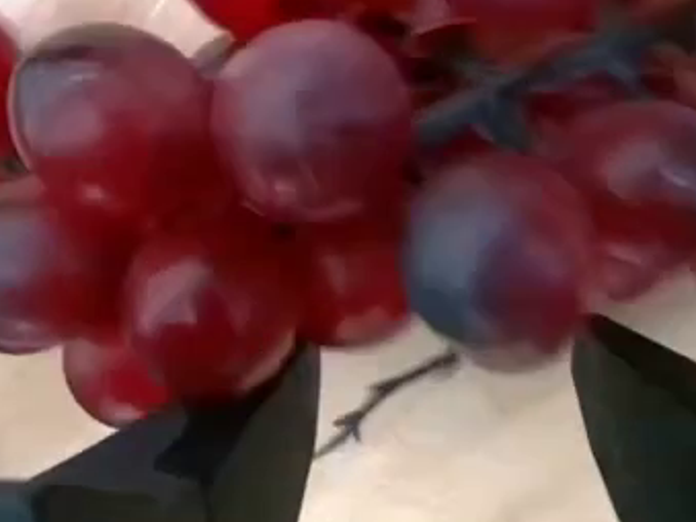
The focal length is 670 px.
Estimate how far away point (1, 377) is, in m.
0.13
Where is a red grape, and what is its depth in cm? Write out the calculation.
Position in the image: (335, 169)
Opposite edges: (212, 121), (411, 121)
Apparent size = 411 - 212 = 199 px
Actual size ≈ 2.1 cm
Distance = focal length × actual size / apparent size = 670 × 2.1 / 199 = 7.1 cm
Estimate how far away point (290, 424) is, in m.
0.09
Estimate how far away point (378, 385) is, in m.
0.12
